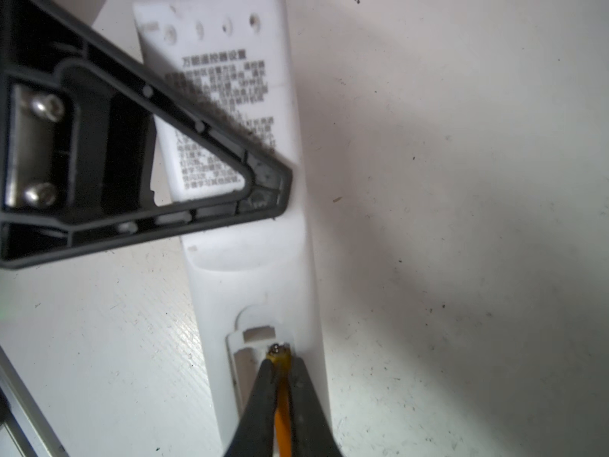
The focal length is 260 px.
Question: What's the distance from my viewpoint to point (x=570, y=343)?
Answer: 20.0 cm.

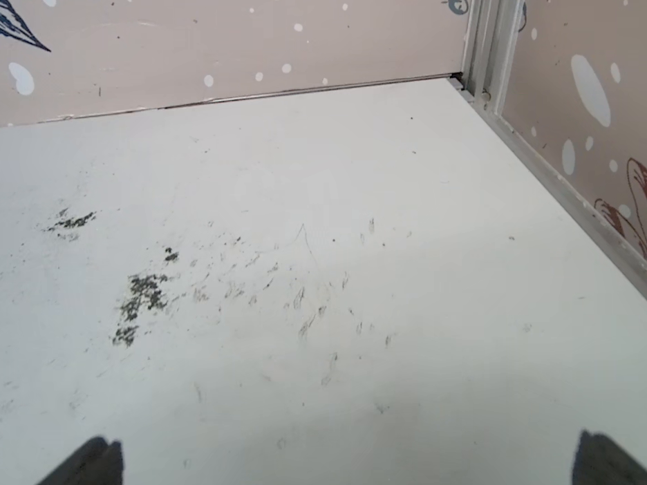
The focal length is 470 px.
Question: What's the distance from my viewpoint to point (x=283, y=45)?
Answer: 45.6 cm.

